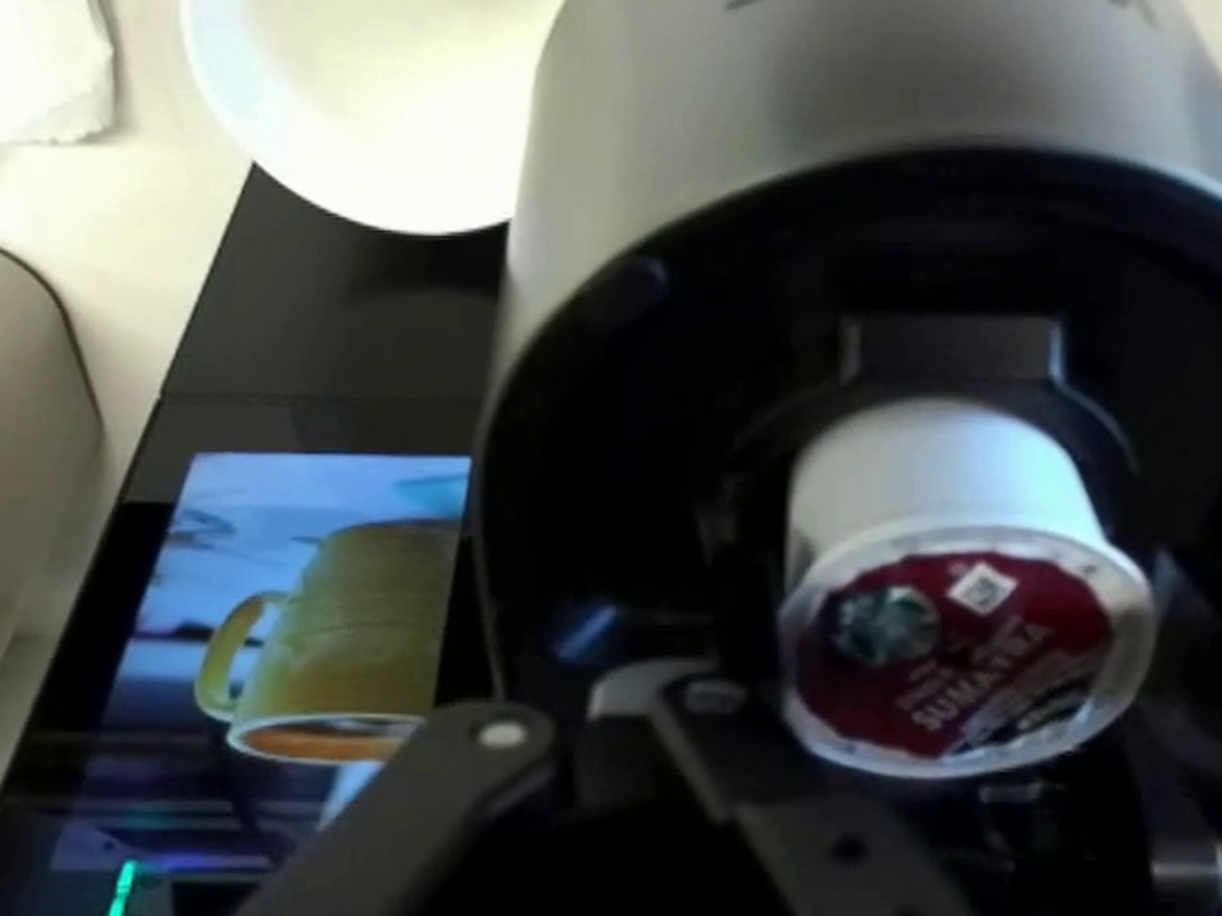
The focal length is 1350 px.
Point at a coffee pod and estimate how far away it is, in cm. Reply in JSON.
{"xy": [970, 599], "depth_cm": 14.7}
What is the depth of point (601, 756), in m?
0.124
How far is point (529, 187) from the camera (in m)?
0.192
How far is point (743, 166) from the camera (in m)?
0.150
